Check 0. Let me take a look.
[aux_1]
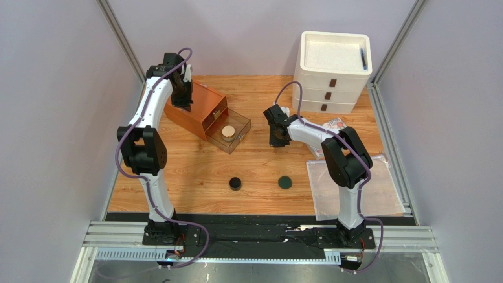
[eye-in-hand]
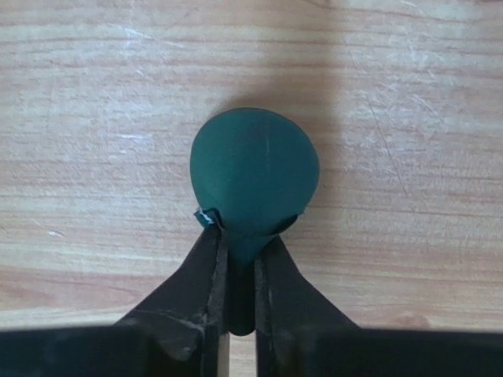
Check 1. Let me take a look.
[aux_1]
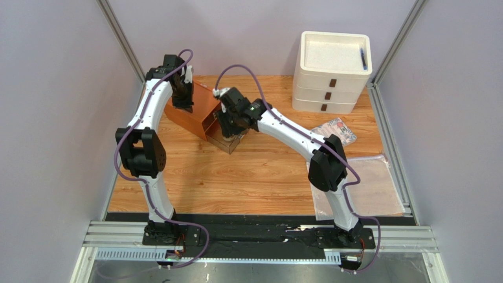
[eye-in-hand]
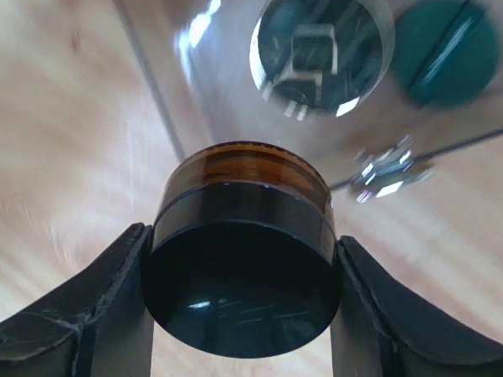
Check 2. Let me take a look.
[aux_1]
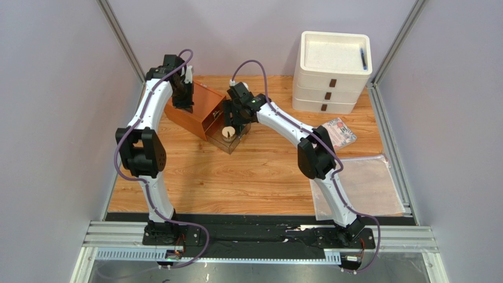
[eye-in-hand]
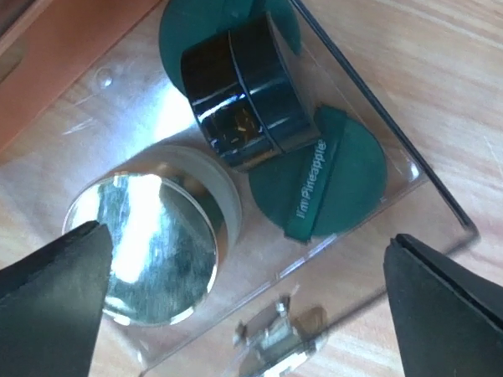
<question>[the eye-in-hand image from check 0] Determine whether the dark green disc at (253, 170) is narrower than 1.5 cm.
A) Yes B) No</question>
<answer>B) No</answer>
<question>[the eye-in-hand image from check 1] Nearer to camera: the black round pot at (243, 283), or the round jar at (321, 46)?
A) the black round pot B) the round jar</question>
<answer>A) the black round pot</answer>
